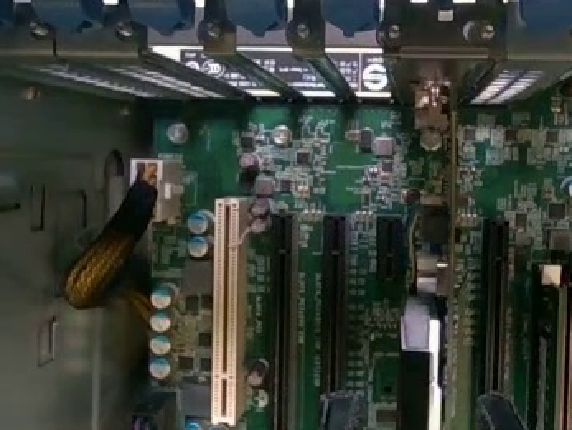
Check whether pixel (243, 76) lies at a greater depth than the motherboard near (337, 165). No.
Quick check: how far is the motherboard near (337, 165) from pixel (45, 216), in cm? 10.6 centimeters.
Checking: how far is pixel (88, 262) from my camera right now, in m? 0.201 meters.
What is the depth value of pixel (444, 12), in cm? 13.7 centimeters.
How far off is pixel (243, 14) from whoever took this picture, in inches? 5.3 inches.
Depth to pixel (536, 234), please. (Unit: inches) 9.6 inches.
